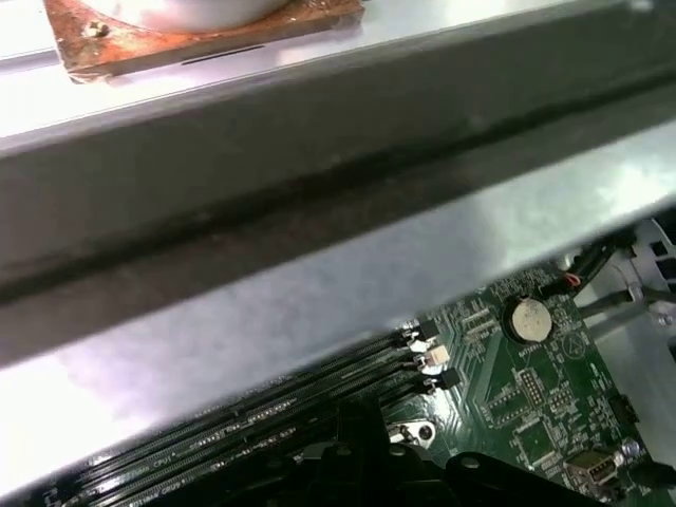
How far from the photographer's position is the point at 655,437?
208 mm

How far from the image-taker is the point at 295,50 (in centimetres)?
22.5

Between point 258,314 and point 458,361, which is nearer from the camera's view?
point 258,314

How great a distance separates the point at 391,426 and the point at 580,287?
0.124 m

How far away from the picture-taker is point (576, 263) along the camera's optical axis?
0.219 m

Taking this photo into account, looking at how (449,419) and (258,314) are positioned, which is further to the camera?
(449,419)

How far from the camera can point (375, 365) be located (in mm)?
175

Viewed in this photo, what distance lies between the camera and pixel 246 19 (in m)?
0.212

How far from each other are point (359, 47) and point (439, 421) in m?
0.198

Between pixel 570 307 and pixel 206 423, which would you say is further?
pixel 570 307

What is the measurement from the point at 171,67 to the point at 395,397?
19.2 centimetres

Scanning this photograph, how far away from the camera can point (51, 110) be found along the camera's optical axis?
0.634 ft

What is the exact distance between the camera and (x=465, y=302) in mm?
191

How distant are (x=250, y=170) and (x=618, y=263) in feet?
0.862

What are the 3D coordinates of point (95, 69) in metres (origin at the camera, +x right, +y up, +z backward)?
(-0.113, 0.089, -0.196)

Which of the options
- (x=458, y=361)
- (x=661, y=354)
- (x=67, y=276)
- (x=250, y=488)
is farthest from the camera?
(x=661, y=354)

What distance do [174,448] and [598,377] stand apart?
0.618 ft

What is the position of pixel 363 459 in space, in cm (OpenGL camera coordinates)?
(0.7, -4.8, -10.0)

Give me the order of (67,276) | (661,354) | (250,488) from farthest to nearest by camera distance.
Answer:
(661,354)
(250,488)
(67,276)

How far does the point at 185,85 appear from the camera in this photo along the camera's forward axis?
0.685 feet

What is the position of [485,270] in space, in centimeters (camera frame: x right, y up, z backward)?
(1.1, -0.1, -3.0)

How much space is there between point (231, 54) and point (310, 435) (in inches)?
7.46

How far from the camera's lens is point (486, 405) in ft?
0.596
